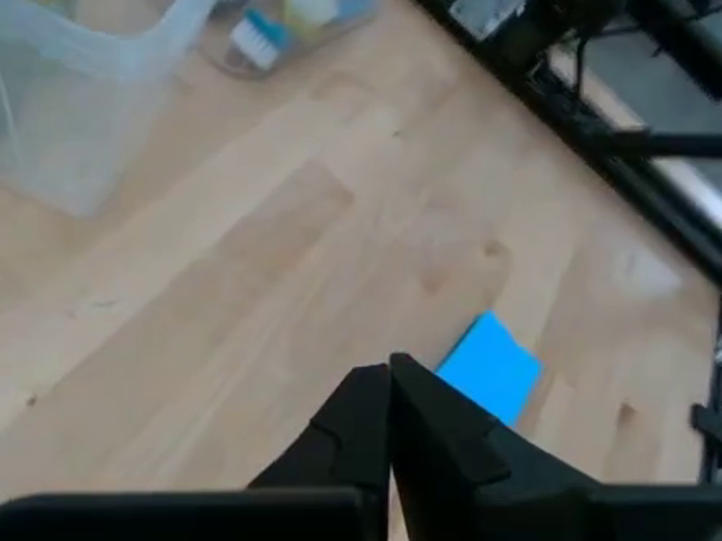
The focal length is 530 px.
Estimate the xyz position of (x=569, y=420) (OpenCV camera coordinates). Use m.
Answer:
(0.160, 0.115, 0.416)

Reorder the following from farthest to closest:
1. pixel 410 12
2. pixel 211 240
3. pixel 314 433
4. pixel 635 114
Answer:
1. pixel 635 114
2. pixel 410 12
3. pixel 211 240
4. pixel 314 433

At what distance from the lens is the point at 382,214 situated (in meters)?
0.418

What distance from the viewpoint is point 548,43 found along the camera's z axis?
0.571 meters

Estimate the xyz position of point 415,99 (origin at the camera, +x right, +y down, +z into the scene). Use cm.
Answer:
(5.0, -15.9, 50.3)

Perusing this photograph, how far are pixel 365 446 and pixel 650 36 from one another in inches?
37.32

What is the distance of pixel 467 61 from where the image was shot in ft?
1.895

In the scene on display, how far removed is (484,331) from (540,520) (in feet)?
1.180

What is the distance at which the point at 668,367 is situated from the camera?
504 mm

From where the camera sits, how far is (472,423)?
0.074 metres

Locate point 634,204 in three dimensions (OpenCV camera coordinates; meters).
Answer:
(0.301, -0.073, 0.606)

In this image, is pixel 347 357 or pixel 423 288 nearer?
pixel 347 357

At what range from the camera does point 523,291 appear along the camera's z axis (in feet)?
1.493

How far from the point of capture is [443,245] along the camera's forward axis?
434 mm

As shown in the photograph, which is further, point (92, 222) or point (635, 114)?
point (635, 114)

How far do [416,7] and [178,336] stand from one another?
45.5 cm

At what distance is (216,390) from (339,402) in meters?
0.232

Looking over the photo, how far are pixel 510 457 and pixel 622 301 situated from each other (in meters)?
0.507

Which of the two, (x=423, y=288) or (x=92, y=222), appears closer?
(x=92, y=222)

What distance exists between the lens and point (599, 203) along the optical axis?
0.575 meters

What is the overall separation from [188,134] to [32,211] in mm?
117

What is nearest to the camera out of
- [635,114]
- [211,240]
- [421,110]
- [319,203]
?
[211,240]

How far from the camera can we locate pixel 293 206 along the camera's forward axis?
380mm
